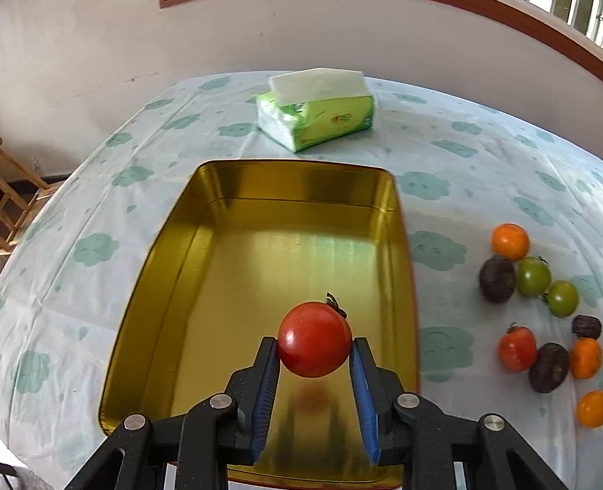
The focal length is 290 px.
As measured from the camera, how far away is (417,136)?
380mm

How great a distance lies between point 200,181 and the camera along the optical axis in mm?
253

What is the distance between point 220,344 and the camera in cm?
19.4

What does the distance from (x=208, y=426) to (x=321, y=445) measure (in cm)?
12.1

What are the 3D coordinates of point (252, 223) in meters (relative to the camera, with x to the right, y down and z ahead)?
(-0.045, -0.020, 0.267)

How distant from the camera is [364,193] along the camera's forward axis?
0.863ft

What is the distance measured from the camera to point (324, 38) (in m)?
0.663

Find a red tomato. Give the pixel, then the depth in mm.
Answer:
(314, 338), 106 mm

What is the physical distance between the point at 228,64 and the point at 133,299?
86.7 centimetres

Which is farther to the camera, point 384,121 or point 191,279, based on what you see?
point 384,121

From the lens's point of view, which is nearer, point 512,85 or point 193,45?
point 512,85

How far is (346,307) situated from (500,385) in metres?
0.139

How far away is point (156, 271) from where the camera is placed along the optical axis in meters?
0.193

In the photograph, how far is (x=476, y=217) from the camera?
27.5 cm

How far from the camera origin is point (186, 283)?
0.745 ft

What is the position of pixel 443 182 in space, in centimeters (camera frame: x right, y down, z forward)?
(16.4, -7.6, 30.7)

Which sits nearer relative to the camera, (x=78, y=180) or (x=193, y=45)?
(x=78, y=180)

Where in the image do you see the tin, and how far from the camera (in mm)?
[151,281], 187 mm

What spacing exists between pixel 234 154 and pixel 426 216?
0.237 meters
